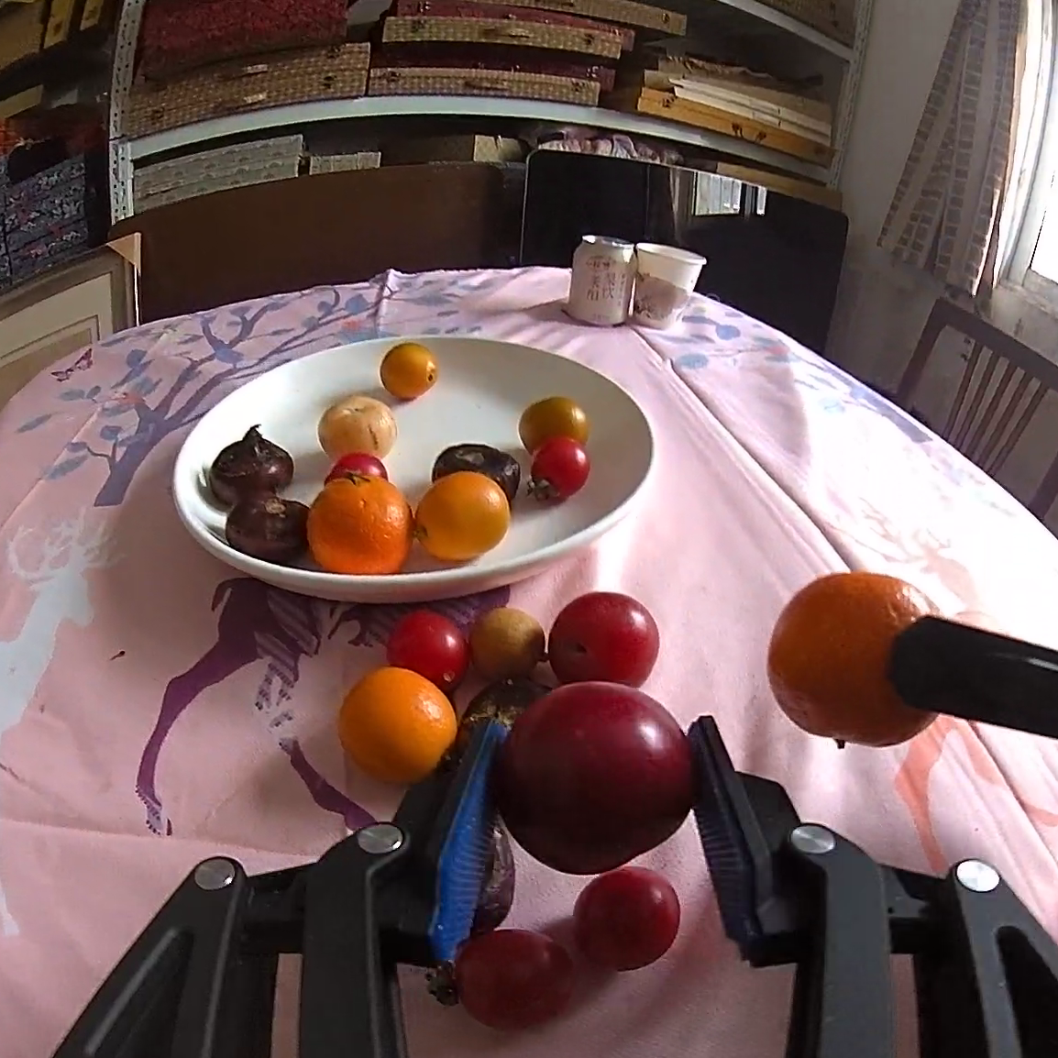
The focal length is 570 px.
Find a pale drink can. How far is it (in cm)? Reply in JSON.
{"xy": [601, 278], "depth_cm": 50.0}
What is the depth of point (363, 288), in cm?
53.9
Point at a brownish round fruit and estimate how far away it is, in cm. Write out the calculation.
Position in the image: (507, 643)
Opposite edges: (471, 647), (544, 637)
Apparent size = √((544 - 471)² + (647 - 637)²) = 74 px
Real size ≈ 2.6 cm
Depth = focal length · real size / apparent size = 570 · 2.6 / 74 = 20.0 cm
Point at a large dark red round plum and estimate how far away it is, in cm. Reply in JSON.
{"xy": [592, 776], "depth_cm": 9.7}
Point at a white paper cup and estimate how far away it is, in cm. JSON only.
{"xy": [667, 282], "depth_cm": 51.3}
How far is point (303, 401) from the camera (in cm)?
31.4
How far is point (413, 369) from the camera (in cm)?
32.5
